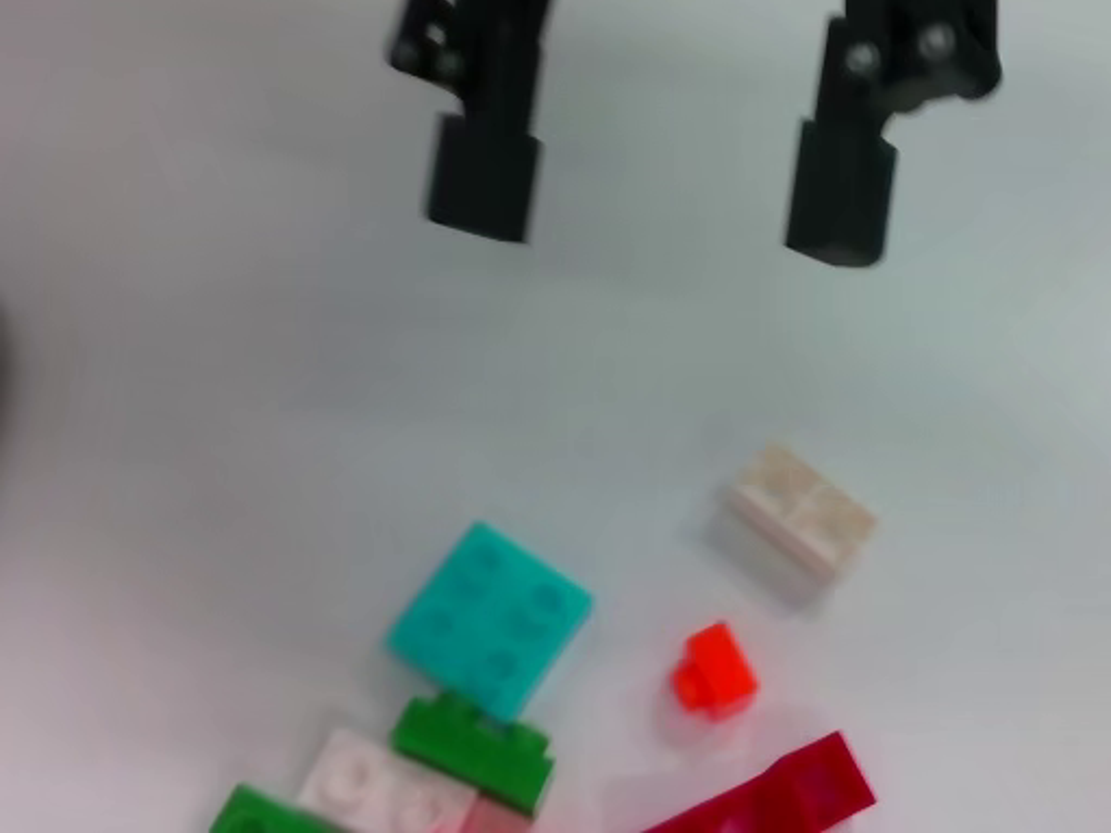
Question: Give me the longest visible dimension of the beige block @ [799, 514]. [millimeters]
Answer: About 30 mm.

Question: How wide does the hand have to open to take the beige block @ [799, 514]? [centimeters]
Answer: Somewhere near 1.9 cm.

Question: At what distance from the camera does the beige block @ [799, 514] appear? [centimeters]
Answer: 28.6 cm.

